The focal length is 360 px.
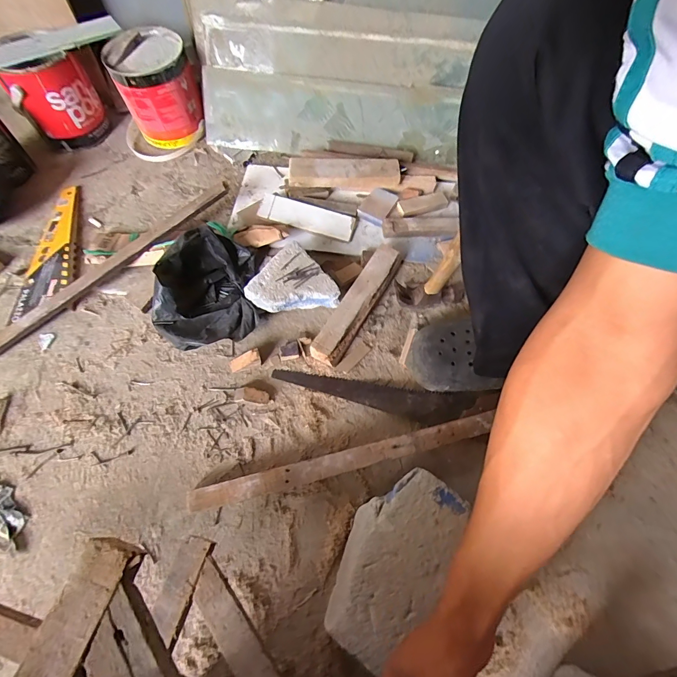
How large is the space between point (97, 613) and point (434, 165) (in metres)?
0.825

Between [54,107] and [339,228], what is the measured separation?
1.932 ft

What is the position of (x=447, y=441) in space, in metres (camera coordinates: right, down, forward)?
(0.150, 0.142, 0.495)

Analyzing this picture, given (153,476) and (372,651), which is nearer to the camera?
(372,651)

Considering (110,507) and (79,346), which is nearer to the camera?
(110,507)

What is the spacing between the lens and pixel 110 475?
1.631ft

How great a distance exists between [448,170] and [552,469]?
0.676 metres

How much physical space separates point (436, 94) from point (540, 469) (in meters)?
0.755

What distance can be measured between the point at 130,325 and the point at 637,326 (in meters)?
0.653

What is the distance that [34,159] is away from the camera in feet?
2.532

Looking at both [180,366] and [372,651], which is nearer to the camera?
[372,651]

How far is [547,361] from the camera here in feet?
0.774

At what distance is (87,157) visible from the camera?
761 millimetres

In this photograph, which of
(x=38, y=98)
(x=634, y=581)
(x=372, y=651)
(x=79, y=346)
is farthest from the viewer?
(x=38, y=98)

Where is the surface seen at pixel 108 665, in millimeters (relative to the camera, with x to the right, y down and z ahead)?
(-129, 183, 201)

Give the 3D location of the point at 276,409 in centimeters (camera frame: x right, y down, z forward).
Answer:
(-9.5, 10.9, 54.9)

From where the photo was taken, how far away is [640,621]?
1.446 feet

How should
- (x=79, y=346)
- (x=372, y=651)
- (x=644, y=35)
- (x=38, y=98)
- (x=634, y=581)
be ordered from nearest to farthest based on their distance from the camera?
(x=644, y=35), (x=372, y=651), (x=634, y=581), (x=79, y=346), (x=38, y=98)

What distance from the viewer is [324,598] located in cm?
44.3

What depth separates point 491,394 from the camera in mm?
535

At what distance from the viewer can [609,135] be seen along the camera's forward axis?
0.643 ft

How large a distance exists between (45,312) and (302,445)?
464 millimetres

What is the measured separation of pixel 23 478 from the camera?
490 mm
